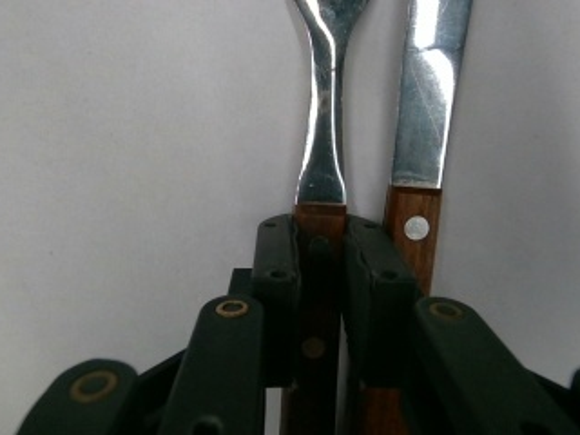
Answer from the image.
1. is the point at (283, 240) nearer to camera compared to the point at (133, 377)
No
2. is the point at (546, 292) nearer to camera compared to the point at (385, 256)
No
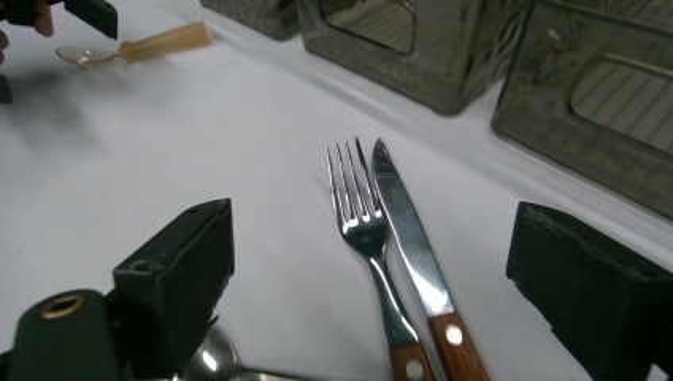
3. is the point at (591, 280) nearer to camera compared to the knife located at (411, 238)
Yes
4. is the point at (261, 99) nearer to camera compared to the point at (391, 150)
No
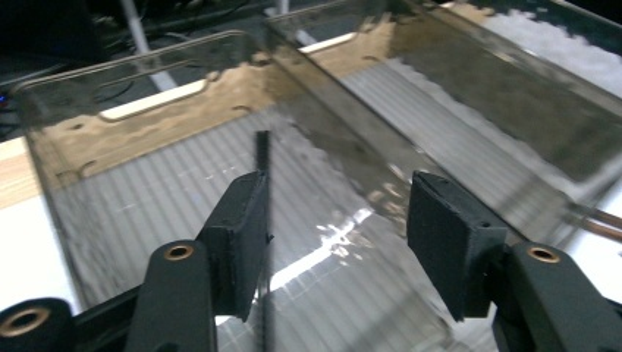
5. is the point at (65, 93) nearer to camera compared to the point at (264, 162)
Yes
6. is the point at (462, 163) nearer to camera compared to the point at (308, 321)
No
